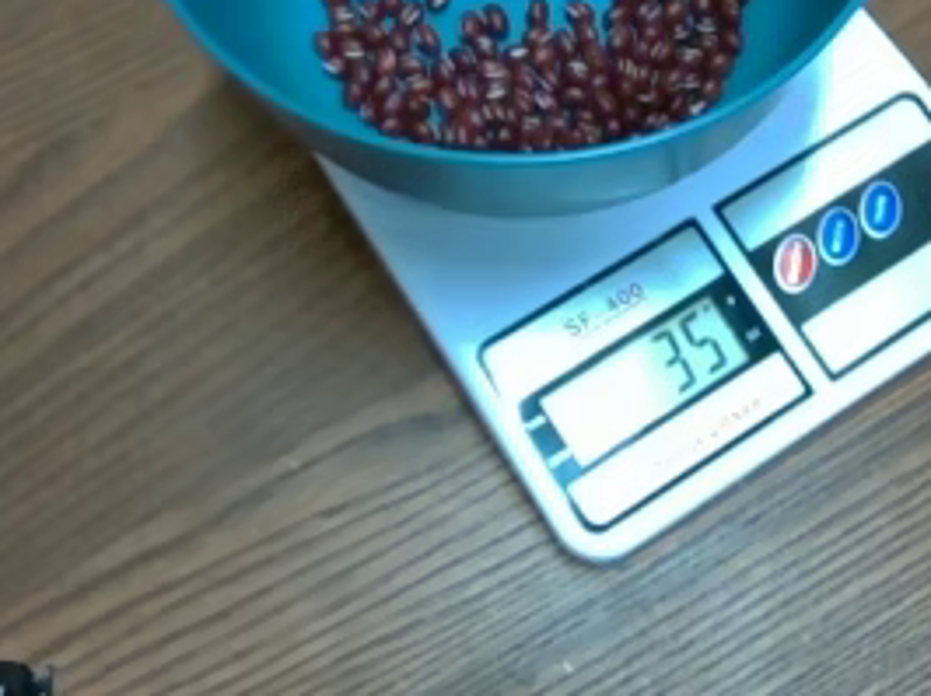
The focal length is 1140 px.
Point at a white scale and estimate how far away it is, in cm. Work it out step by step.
Position in the image: (659, 327)
Endpoints: (456, 374), (918, 77)
Apparent span = sqrt((918 - 456)**2 + (374 - 77)**2) = 549 px
True span ~ 15.1 cm
Depth = focal length * true span / apparent span = 1140 * 15.1 / 549 = 31.4 cm
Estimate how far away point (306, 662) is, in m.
0.28
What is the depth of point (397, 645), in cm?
28.3
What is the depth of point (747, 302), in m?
0.30
